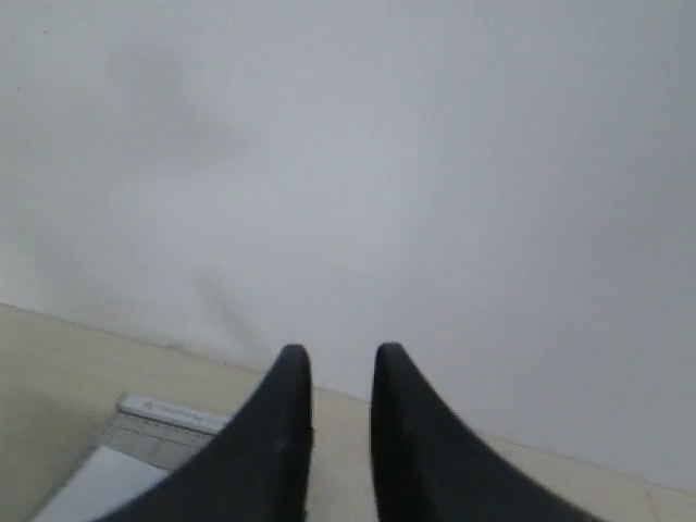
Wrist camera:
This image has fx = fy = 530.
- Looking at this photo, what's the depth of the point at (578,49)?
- I'd estimate 18.2in.
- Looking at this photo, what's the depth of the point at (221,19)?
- I'd estimate 20.0in.
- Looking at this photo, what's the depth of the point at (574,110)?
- I'd estimate 19.2in.
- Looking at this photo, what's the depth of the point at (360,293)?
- I'd estimate 24.1in.
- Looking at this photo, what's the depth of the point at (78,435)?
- I'd estimate 18.5in.
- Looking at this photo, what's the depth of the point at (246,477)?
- I'd estimate 2.7in.
